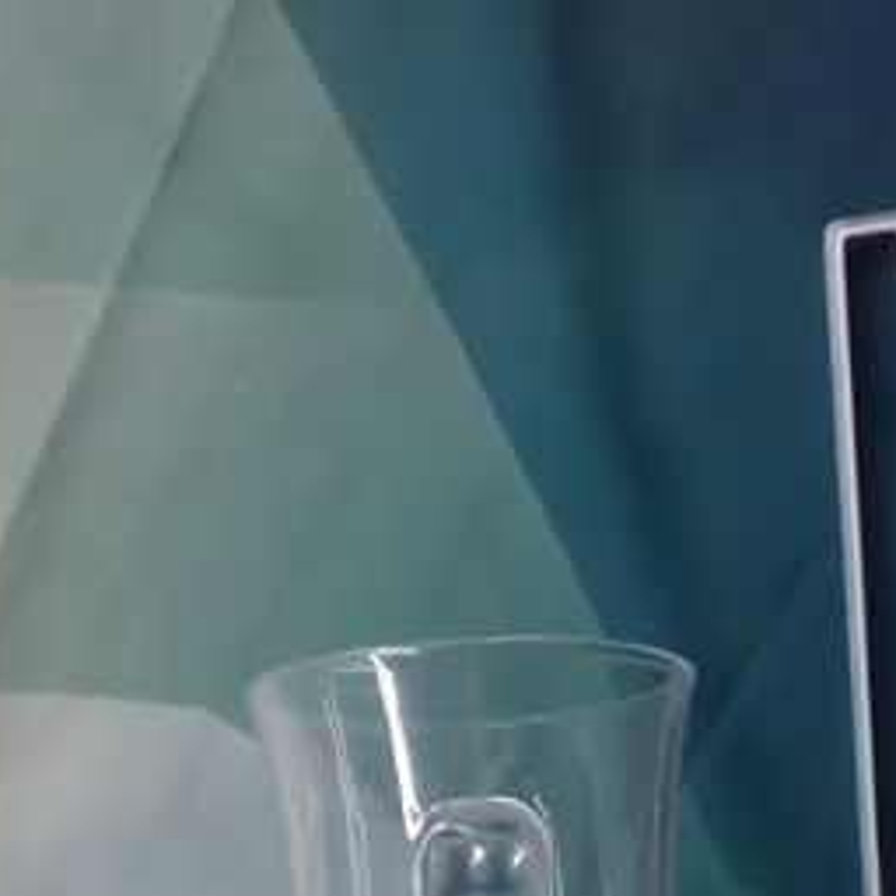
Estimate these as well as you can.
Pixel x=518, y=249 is 0.0 centimetres above the tabletop.
